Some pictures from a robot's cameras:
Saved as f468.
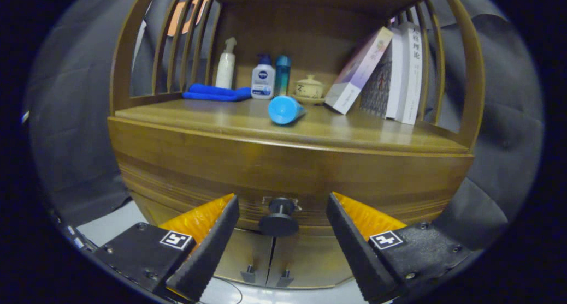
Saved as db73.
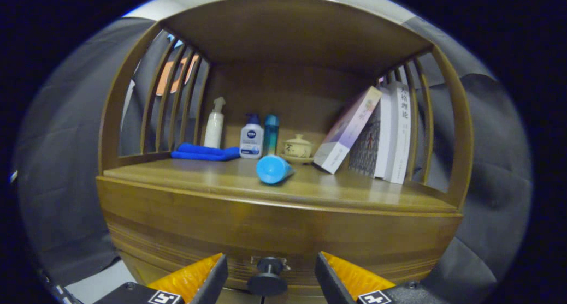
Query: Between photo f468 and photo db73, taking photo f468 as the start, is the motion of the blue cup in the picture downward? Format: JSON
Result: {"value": "yes"}
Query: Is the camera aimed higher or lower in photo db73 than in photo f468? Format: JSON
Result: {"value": "higher"}
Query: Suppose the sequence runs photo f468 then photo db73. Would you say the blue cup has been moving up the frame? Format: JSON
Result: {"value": "no"}
